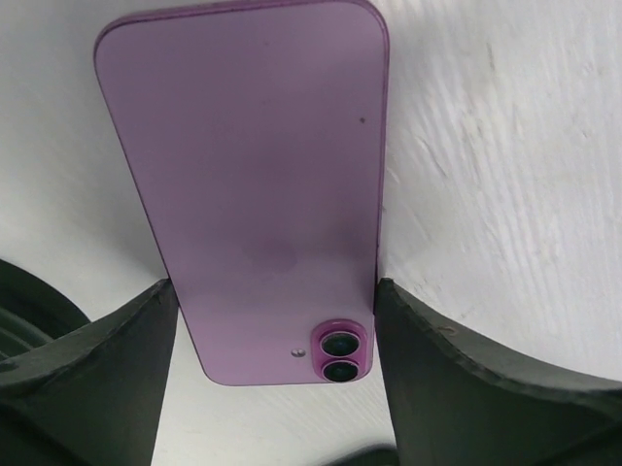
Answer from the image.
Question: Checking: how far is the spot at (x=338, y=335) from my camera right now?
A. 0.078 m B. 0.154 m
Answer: B

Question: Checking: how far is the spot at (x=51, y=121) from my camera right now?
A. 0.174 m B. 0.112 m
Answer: B

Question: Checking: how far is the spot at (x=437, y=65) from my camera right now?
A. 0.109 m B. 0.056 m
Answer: A

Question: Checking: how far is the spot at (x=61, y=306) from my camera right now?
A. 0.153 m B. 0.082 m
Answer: A

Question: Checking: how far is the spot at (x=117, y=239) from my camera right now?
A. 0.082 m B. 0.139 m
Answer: B

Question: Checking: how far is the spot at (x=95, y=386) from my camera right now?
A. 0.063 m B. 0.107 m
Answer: A

